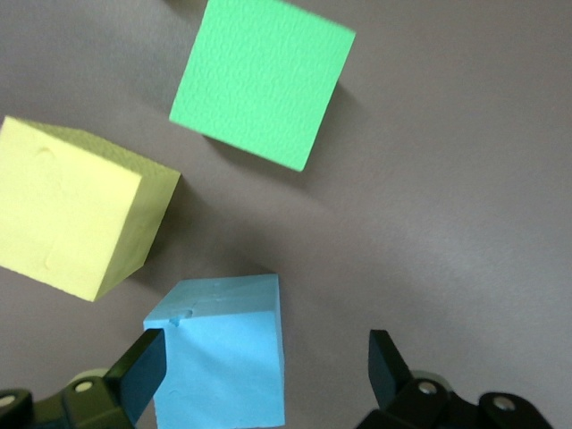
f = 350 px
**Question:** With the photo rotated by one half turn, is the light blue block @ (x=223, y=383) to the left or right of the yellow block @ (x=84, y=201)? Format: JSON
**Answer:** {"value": "left"}

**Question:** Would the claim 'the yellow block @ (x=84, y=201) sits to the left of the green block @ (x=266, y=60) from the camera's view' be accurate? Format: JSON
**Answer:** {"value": "yes"}

